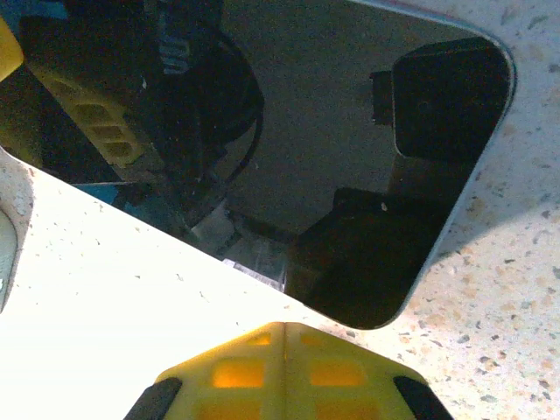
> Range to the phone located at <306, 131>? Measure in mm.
It's roughly 94 mm from the lens.
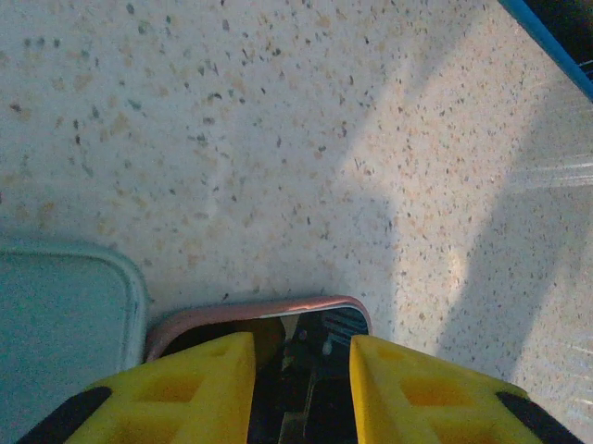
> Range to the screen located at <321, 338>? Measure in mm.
It's roughly 113 mm from the lens.
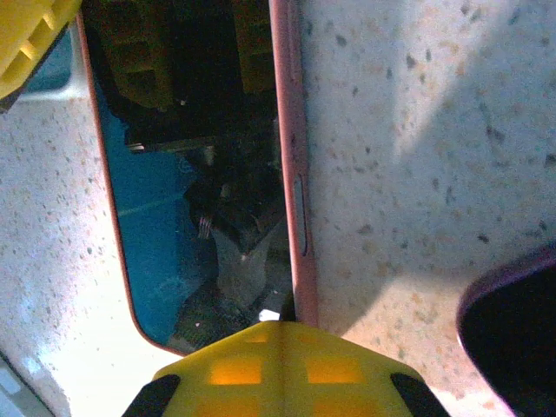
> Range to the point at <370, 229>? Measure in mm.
It's roughly 85 mm from the lens.
